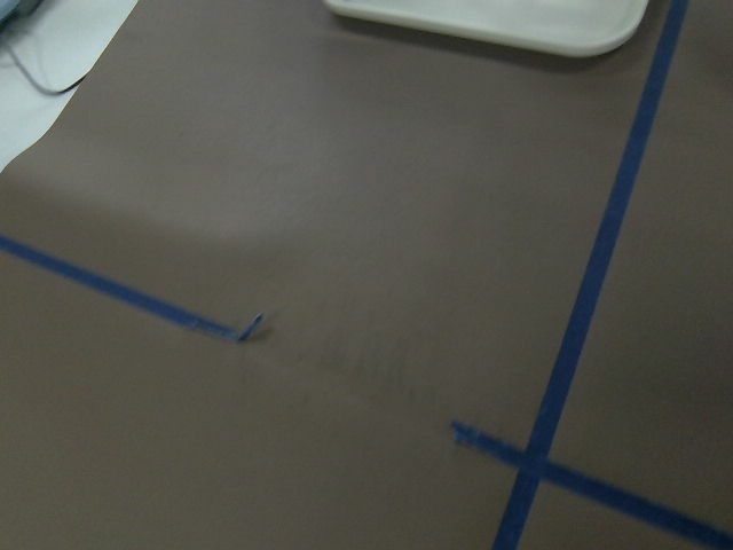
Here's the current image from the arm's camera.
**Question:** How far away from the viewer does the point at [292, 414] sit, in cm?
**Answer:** 27.9

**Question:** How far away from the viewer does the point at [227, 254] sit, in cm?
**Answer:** 32.8

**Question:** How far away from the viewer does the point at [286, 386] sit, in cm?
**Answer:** 28.6

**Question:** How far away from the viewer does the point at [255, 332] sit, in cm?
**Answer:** 30.2

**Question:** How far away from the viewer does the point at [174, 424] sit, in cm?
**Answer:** 29.4

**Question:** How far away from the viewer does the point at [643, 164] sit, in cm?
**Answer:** 29.0

